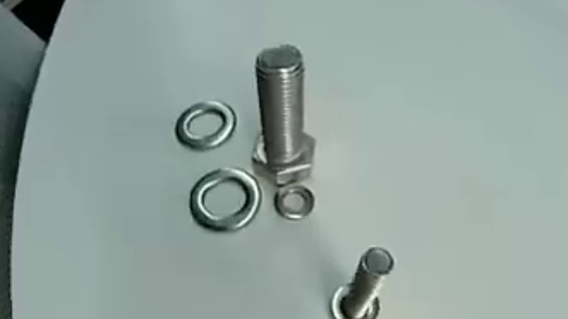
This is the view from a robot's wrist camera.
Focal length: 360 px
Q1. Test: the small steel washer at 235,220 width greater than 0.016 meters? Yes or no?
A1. Yes

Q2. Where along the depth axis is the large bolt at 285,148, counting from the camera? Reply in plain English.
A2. Approximately 0.168 meters.

